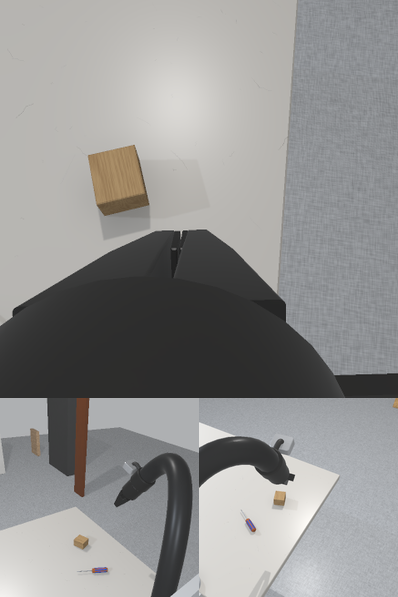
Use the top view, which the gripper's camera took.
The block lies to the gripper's left.
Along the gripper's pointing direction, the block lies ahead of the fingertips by 8.7 in.
